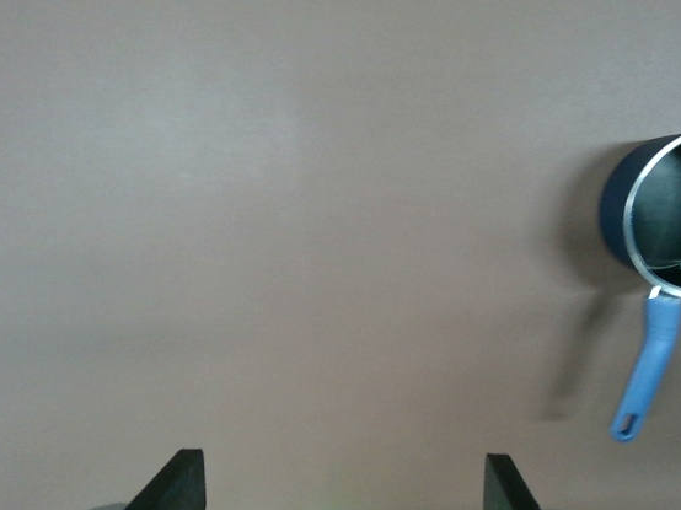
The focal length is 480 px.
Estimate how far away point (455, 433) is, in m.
0.64
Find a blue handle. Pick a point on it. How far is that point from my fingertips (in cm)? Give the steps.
Where the fingertips would meet: pixel (345, 480), depth ≈ 16.4 cm
Blue handle: pixel (661, 307), depth ≈ 49.8 cm
Ahead = object depth - fingertip depth = 49.8 - 16.4 = 33.4 cm
Right of the fingertips ≈ 31.2 cm
Down from the fingertips ≈ -5.4 cm
Total distance = sqrt(ahead^2 + right^2 + down^2) = sqrt(33.4^2 + 31.2^2 + (-5.4)^2) = 46.0 cm
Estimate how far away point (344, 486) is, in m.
0.67
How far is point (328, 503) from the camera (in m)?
0.67
